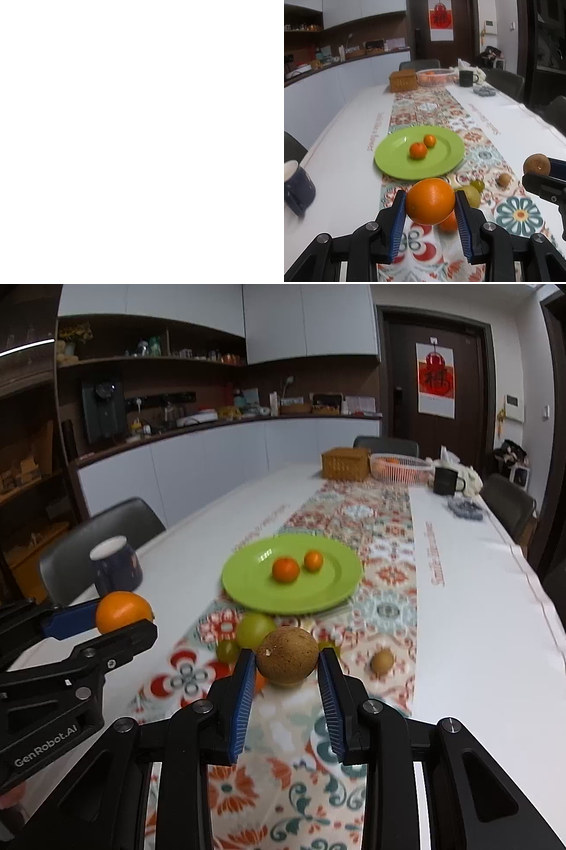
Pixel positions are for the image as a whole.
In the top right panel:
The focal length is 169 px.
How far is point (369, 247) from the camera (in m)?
0.063
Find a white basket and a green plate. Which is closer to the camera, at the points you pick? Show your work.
White basket: pixel (436, 77), depth ≈ 93.0 cm
Green plate: pixel (446, 158), depth ≈ 38.9 cm
Comparison: 38.9 < 93.0
Answer: green plate
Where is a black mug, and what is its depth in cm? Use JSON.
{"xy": [466, 78], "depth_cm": 90.4}
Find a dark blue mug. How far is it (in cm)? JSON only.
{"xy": [294, 185], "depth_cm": 25.2}
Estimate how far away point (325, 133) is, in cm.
57.4
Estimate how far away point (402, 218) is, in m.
0.097
